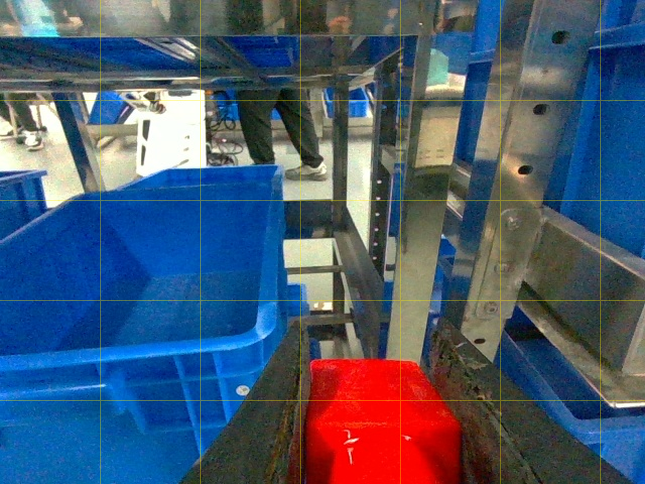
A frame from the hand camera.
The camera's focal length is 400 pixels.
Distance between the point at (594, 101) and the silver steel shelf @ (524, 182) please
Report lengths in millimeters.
approx. 80 mm
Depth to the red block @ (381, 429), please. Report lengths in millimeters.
approx. 75 mm
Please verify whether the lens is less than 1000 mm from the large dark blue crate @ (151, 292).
yes
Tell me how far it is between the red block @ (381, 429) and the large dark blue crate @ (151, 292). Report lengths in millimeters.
approx. 677 mm
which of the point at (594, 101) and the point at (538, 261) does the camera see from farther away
the point at (538, 261)
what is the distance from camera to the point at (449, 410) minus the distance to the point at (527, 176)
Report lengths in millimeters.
approx. -264 mm
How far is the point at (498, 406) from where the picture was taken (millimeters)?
approx. 68 mm
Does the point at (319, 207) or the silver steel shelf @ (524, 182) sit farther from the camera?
the point at (319, 207)
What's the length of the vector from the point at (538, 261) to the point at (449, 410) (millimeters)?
approx. 341 mm
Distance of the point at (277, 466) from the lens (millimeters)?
approx. 64 mm
